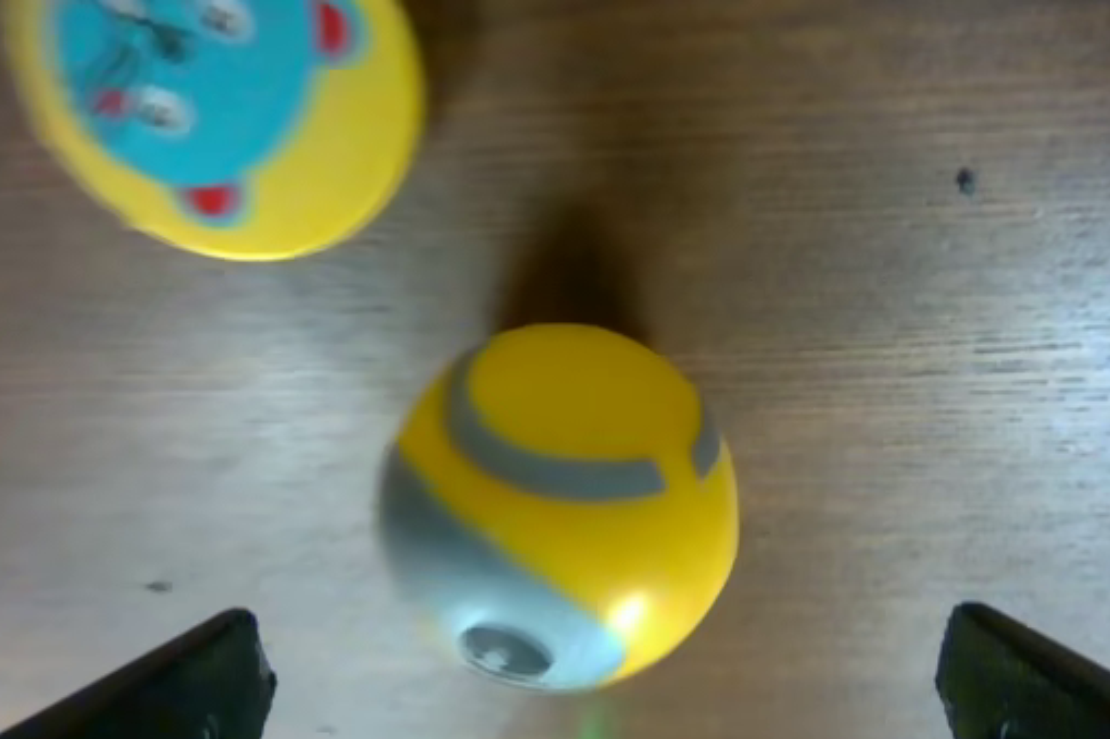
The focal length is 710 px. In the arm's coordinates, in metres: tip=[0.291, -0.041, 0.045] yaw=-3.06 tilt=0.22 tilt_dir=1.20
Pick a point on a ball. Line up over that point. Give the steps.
Ball: at (559, 506)
Spot straight below the gripper: (605, 634)
Error right in the picture ≈ -0.008 m
Error up in the picture ≈ 0.016 m
Picture right, in the arm's axes = (cos(yaw), sin(yaw)) = (cos(-3.06), sin(-3.06)) = (-0.997, -0.082)
Picture up, in the arm's axes = (-sin(yaw), cos(yaw)) = (0.082, -0.997)
Move = error right · picture right + error up · picture up = -0.008 · (-0.997, -0.082) + 0.016 · (0.082, -0.997) = (0.009, -0.015) m
Target = tip + move = (0.291, -0.041) + (0.009, -0.015) = (0.300, -0.056) m
Distance to move = √(0.009² + (-0.015)²) = 0.017 m
Already lined up (within 0.02 m)? 0.017 < 0.02, so yes
